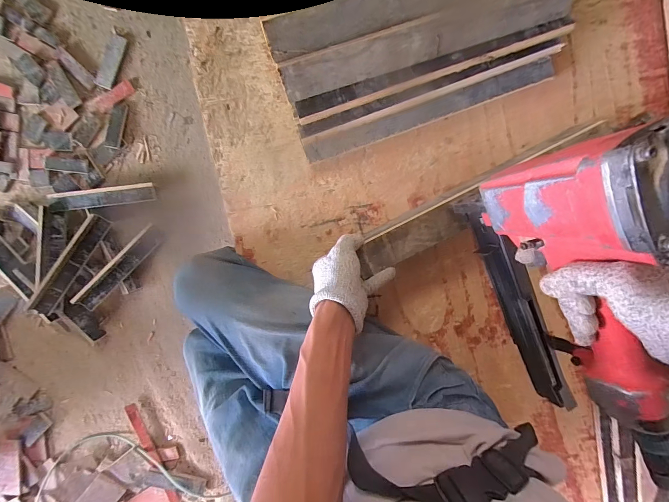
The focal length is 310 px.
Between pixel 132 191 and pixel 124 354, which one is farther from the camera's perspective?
pixel 124 354

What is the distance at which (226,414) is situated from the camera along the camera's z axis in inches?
19.54

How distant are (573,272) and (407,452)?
9.59 inches

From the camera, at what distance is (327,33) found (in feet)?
1.201

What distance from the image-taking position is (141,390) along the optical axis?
1269 millimetres

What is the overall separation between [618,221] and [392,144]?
0.320m

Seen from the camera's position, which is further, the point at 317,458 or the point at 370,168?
the point at 370,168

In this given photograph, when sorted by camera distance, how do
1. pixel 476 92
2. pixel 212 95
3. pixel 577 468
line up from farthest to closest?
pixel 577 468
pixel 212 95
pixel 476 92

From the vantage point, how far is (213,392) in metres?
0.541

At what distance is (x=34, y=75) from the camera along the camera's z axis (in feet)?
3.467

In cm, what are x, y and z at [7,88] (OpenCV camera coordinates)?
(-113.7, -56.6, 107.8)

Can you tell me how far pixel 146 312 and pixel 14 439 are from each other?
0.807 m

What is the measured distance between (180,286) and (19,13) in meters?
1.265

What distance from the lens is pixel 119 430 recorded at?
1.323 m

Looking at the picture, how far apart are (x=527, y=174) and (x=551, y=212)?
40 mm

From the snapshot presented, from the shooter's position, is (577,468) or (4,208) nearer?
(577,468)

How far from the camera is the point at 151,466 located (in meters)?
1.294

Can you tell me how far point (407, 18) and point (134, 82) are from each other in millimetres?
1105

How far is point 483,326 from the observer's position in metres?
0.501

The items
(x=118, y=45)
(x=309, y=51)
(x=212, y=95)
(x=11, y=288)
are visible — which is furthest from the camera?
(x=11, y=288)

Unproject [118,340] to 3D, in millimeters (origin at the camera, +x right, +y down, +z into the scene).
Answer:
(-869, 361, 1247)

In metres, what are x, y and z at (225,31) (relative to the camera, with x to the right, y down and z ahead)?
(-0.164, -0.330, 0.467)

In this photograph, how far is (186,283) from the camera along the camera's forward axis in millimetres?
475
